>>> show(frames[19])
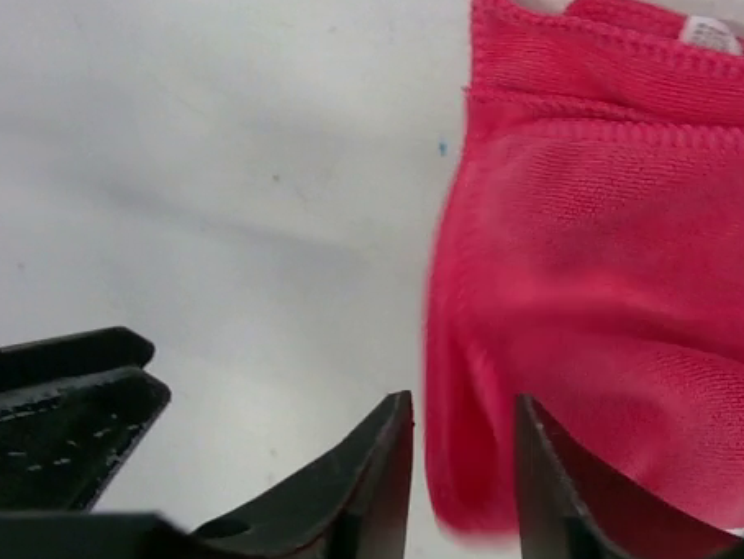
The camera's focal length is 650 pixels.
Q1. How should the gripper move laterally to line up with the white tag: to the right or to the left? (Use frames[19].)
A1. right

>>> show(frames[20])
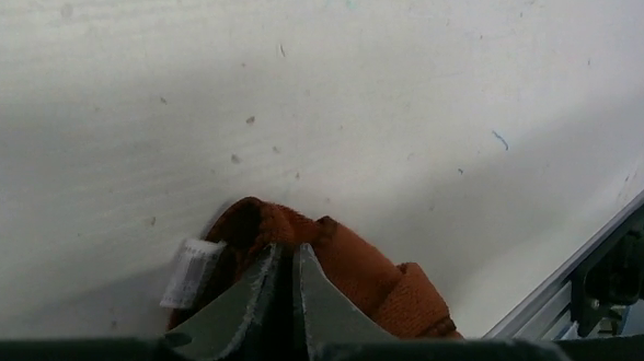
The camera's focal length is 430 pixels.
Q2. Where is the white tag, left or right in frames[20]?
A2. left

